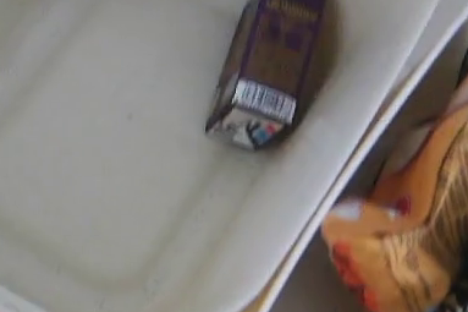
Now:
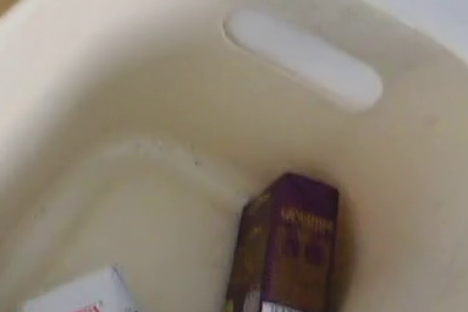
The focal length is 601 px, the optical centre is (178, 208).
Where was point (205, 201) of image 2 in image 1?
[205, 5]
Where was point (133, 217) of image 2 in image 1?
[135, 18]
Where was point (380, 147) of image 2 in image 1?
out of view
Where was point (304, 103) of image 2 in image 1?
out of view
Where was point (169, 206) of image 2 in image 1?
[169, 9]
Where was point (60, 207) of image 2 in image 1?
[66, 7]
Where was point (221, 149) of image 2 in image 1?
out of view
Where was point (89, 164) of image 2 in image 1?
out of view
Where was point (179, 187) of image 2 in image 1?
out of view
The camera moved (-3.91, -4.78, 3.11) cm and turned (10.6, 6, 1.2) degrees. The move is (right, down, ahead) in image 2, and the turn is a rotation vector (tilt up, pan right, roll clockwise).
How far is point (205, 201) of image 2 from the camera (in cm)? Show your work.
Match in image 1: (205, 5)
Lens distortion: small
Corrected for the turn = (205, 5) rotated by (-10.6, -6, -1.2) degrees = (139, 123)
Parallax in y = 123 - 201 = -78 px
Pixels from centre = 123 - 208 = -85 px
Depth = (focal length · move down - pixels from centre · move ahead) / parallax = (601 · (-4.78) - (-85) · 3.11) / (-78) = (-2872.78 - (-264.35)) / (-78) = -2608.43 / (-78) = 33.4 cm
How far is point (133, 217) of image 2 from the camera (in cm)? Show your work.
Match in image 1: (135, 18)
Lens distortion: small
Corrected for the turn = (135, 18) rotated by (-10.6, -6, -1.2) degrees = (71, 135)
Parallax in y = 135 - 217 = -82 px
Pixels from centre = 135 - 208 = -73 px
Depth = (focal length · move down - pixels from centre · move ahead) / parallax = (601 · (-4.78) - (-73) · 3.11) / (-82) = (-2872.78 - (-227.03)) / (-82) = -2645.75 / (-82) = 32.3 cm
